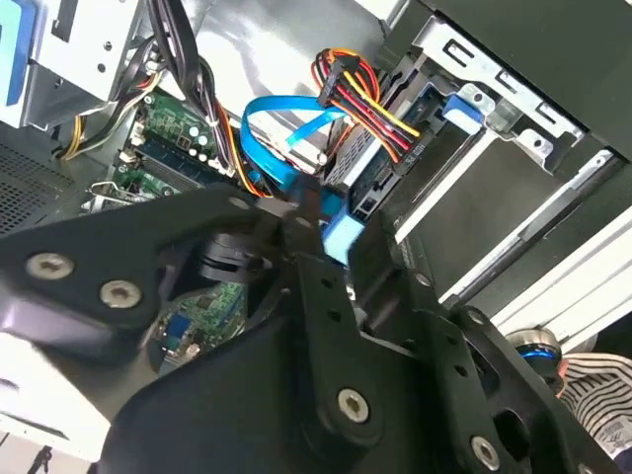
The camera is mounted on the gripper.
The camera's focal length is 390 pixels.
Point 572,421 lies at roughly 3 inches from the camera.
From the viewpoint of this photo, point 541,104 is 6 inches away.
Relative to the camera, point 59,32 sits at a depth of 6 inches.
The estimated depth of point 476,32 from the camera is 5 inches.
The distance between the lens and point 537,289 is 17 inches.
The camera sees point 338,373 at a depth of 3 inches.
